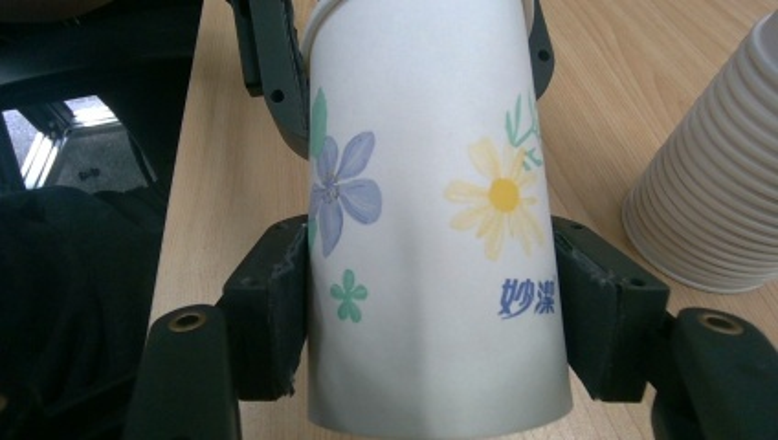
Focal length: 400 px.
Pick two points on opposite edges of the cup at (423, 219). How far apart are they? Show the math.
Real span ≈ 4.9 cm
Edge pixels: (309, 220), (549, 218)
Span in pixels = √((549 − 309)² + (220 − 218)²) = 240 px
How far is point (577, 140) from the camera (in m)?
0.250
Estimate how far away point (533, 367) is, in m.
0.071
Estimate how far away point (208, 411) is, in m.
0.048
